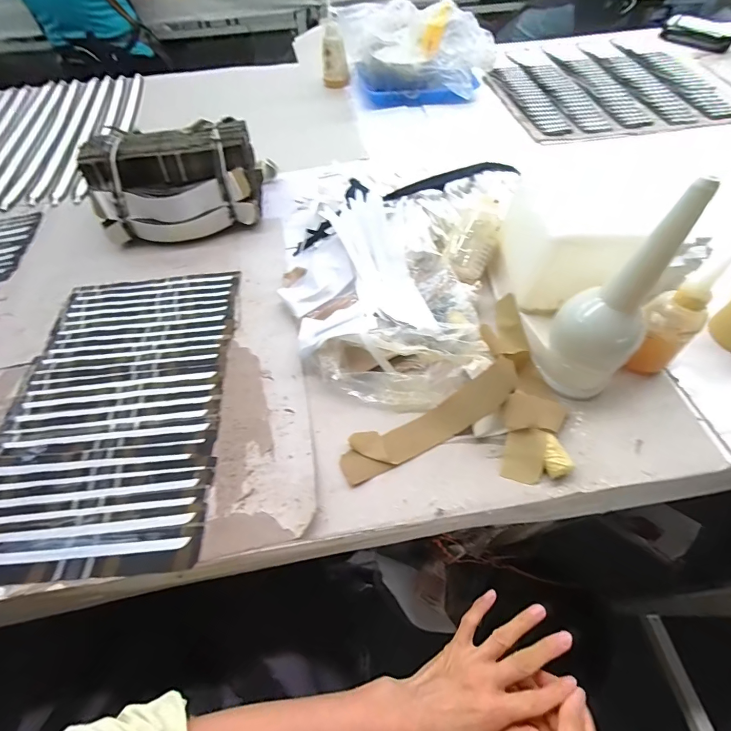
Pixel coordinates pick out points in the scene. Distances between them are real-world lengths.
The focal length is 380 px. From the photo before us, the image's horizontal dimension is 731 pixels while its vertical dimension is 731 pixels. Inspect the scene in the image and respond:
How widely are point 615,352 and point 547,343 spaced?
0.069 m

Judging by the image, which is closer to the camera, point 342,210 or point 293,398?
point 293,398

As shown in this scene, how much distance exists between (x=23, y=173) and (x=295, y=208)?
1.954 ft

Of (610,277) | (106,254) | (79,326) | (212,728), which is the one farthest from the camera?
(106,254)

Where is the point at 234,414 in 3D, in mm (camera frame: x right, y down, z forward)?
(-160, 60, 463)

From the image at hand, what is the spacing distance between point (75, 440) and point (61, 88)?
1.068m

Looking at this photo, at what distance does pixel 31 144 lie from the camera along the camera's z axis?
859 millimetres

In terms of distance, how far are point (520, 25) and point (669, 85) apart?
1.313 metres

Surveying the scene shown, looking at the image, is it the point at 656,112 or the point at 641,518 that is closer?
the point at 641,518

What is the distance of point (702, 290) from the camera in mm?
403

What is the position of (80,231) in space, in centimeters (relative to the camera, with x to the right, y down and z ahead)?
(-50.4, -23.6, 67.0)

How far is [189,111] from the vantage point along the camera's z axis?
104.2 centimetres

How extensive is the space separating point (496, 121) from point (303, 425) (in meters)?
0.815

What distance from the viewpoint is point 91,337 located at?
0.537 m

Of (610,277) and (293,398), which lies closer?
(610,277)

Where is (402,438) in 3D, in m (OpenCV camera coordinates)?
(0.043, 0.085, 0.446)

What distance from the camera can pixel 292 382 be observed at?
0.492 metres

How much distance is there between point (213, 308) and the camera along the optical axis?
57.1 centimetres

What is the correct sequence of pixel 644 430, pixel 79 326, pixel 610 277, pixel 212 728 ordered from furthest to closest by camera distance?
1. pixel 79 326
2. pixel 644 430
3. pixel 610 277
4. pixel 212 728

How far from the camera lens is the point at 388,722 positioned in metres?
0.327

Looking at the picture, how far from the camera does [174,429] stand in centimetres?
45.0

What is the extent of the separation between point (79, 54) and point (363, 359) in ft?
6.475

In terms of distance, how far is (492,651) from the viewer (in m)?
0.367
